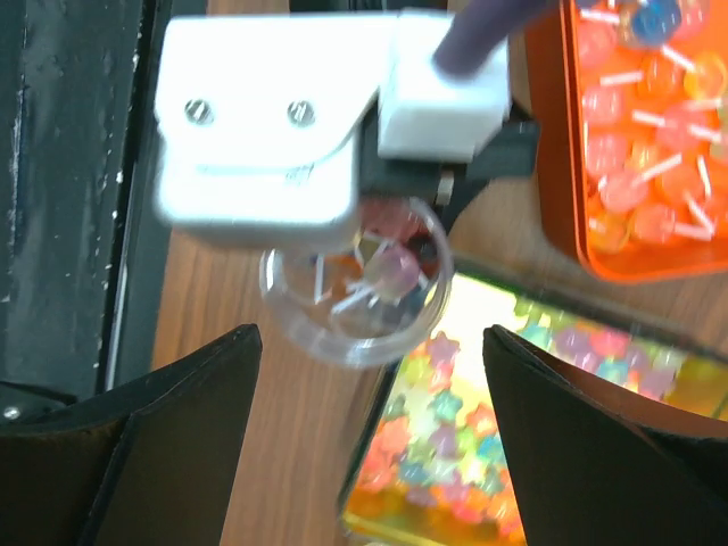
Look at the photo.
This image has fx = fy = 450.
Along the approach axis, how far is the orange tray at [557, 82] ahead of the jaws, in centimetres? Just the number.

11.5

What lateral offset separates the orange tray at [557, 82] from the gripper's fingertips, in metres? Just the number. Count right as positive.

0.085

